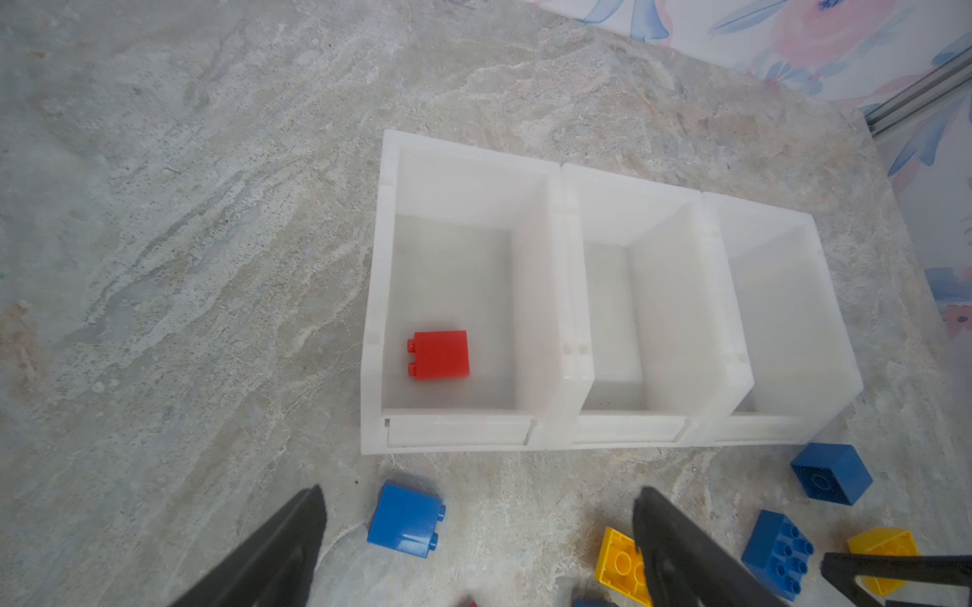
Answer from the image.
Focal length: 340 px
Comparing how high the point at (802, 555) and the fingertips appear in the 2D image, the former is lower.
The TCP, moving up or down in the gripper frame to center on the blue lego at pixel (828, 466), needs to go 158 millimetres down.
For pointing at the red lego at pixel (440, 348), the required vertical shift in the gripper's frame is down.
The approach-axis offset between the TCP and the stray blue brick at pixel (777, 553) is 94 millimetres.
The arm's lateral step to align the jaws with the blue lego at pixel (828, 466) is 300 millimetres to the right.
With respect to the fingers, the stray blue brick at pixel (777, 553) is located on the right.
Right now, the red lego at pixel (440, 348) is 151 millimetres from the gripper tips.
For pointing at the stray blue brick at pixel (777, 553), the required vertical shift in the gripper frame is down.
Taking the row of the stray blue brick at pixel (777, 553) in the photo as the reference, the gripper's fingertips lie above it.
